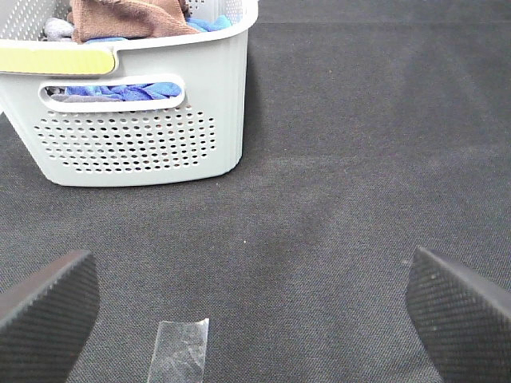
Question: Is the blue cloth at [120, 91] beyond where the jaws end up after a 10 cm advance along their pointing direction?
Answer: yep

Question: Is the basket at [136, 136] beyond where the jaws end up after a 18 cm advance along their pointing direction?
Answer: yep

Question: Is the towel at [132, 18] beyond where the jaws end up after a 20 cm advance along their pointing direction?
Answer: yep

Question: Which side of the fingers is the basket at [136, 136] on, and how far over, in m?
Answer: left: 0.108 m

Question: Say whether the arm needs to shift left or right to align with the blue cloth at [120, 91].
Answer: left

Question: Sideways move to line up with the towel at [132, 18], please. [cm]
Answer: left: 13.4 cm

